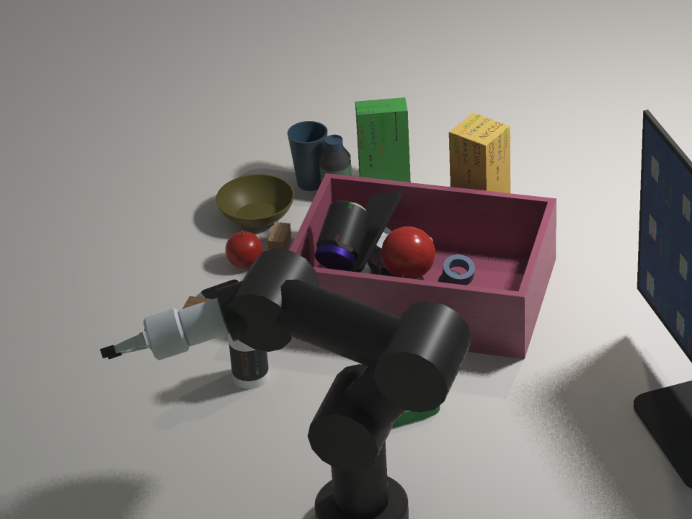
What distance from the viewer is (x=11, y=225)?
12.067 ft

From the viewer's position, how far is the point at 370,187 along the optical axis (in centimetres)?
352.2

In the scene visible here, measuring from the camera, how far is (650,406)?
3207 millimetres

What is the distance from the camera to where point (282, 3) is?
422.9cm

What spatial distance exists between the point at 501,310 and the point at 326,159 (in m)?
0.51

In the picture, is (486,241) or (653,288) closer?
(653,288)

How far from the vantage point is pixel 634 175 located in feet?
12.14

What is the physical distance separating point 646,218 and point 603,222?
384 mm

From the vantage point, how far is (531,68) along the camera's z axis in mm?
3994

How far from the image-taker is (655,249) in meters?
3.21

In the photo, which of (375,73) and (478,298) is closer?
(478,298)

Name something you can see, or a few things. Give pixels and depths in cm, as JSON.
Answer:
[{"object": "jar", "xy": [342, 235], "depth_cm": 336.2}, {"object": "cup", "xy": [307, 152], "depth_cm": 365.8}]

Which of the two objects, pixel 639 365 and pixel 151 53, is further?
pixel 151 53

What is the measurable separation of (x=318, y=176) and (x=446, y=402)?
23.71 inches

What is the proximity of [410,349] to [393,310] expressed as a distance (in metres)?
0.56

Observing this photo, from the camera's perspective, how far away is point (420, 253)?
10.861ft

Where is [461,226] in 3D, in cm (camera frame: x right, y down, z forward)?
(18.7, -5.3, 352.1)

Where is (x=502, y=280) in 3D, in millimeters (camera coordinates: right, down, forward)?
(249, 34, 3481)
